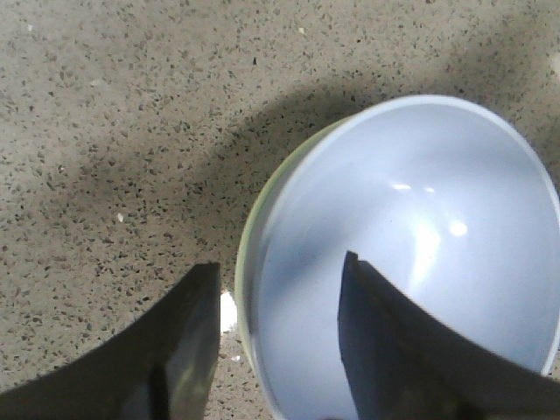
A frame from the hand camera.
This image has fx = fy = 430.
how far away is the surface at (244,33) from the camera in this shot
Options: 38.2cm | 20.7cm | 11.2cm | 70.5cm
20.7cm
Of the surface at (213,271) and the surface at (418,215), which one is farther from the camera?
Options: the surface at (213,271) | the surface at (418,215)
the surface at (418,215)
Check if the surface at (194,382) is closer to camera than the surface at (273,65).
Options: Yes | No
Yes
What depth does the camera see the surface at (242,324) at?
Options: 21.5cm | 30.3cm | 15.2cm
15.2cm
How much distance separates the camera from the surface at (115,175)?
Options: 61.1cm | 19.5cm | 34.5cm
19.5cm
